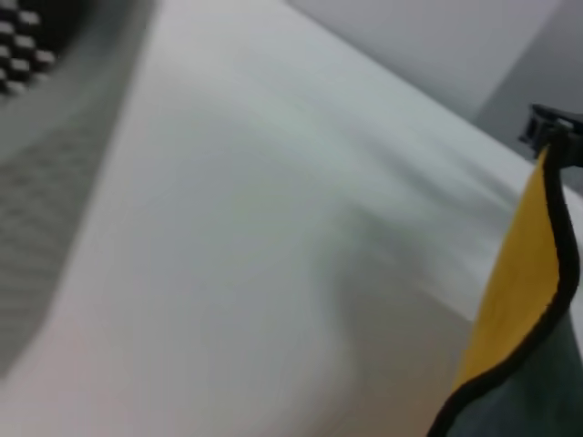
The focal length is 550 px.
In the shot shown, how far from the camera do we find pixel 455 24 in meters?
0.731

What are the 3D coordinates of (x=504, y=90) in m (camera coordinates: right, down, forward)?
(0.296, -0.177, 0.757)

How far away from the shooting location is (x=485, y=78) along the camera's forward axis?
75.3cm

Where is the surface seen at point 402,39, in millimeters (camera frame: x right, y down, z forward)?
(157, -245, 753)

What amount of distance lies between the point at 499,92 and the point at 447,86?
6.9 centimetres

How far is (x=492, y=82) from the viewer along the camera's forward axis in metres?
0.754

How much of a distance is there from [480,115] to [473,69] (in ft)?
0.214

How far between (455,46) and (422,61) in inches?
1.80

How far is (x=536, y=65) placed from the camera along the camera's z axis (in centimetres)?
73.5

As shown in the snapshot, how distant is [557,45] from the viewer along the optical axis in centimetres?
72.2

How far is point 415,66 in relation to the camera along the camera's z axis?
763 mm

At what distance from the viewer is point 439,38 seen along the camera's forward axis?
0.743 metres

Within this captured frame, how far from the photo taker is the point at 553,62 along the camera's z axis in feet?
2.396

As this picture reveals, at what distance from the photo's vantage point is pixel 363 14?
74.8cm

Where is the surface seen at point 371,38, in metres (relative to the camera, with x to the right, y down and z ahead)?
(0.117, -0.249, 0.760)

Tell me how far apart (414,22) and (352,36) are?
0.083 m
